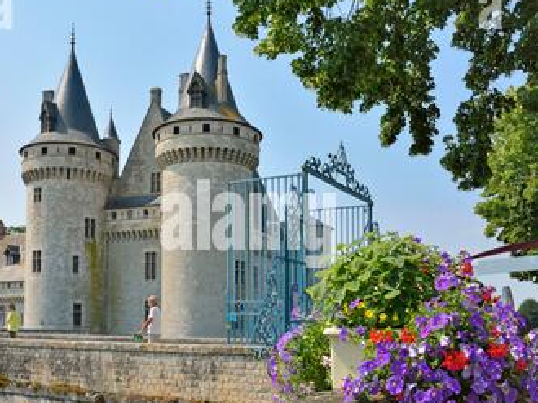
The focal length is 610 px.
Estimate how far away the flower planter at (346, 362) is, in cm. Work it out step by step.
Edges: (331, 326), (340, 389)
Real size: about 37.8 cm
Size in pixels = sqrt((340 - 331)^2 + (389 - 326)^2) = 64 px
Distance = focal length * real size / size in pixels = 610 * 37.8 / 64 = 360.3 cm
